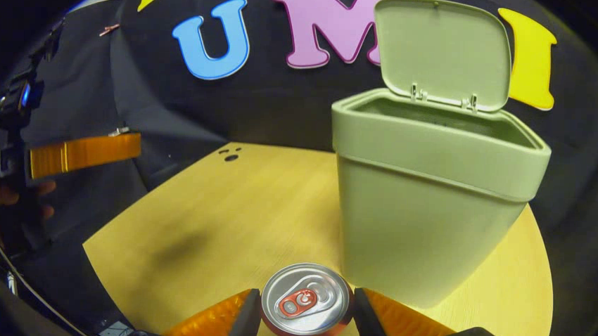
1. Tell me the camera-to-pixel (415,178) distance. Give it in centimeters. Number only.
15.3
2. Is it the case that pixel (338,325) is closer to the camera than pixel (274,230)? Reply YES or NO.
YES
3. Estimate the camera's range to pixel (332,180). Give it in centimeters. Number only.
56.6
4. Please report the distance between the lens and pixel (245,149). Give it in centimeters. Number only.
84.5
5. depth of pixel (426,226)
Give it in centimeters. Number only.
16.5
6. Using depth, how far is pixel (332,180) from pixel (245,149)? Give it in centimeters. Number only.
41.9
